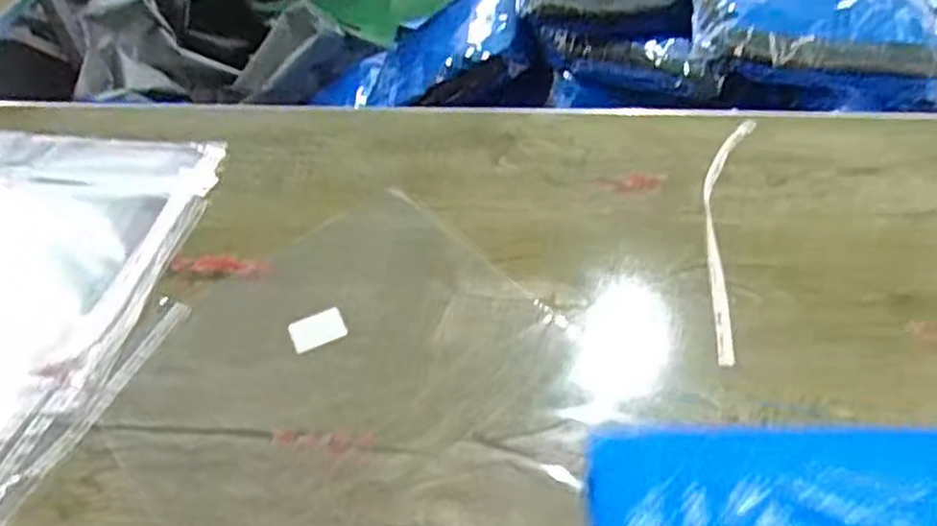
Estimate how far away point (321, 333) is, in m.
0.574
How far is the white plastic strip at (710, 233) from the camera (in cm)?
61.7
